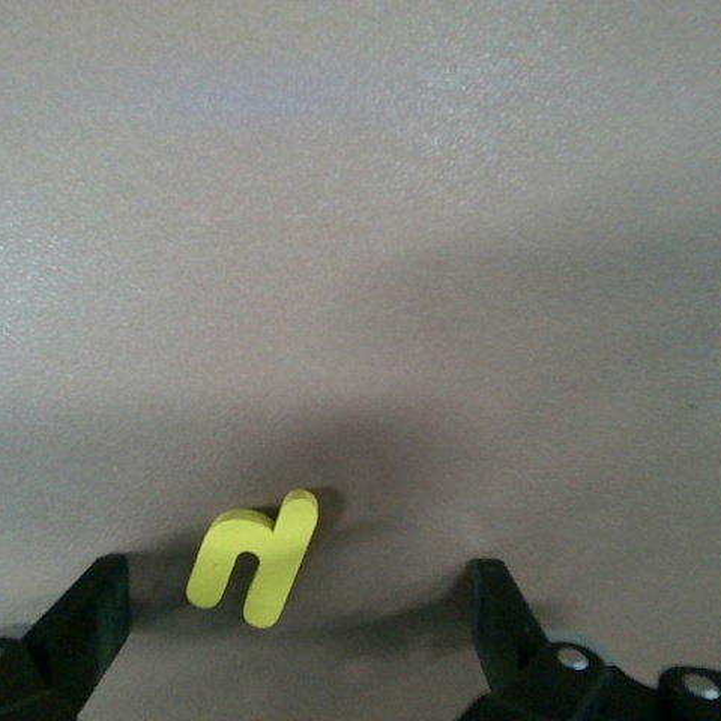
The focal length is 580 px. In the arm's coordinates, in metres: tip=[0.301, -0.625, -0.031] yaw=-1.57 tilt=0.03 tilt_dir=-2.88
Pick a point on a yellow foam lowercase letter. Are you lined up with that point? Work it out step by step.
Yellow foam lowercase letter: pixel (280, 567)
Where the gripper would land: (303, 587)
Gap right in the picture: about -0.003 m
Gap up in the picture: about 0.021 m
Picture right, in the arm's axes = (cos(yaw), sin(yaw)) = (cos(-1.57), sin(-1.57)) = (0.001, -1.000)
Picture up, in the arm's axes = (-sin(yaw), cos(yaw)) = (1.000, 0.001)
Move = gap right * picture right + gap up * picture up = -0.003 * (0.001, -1.000) + 0.021 * (1.000, 0.001) = (0.021, 0.003) m
Goal = tip + move = (0.301, -0.625) + (0.021, 0.003) = (0.322, -0.622) m
Length of the move = sqrt(0.021^2 + 0.003^2) = 0.021 m
Lined up (within 0.02 m)? 0.021 >= 0.02, so no
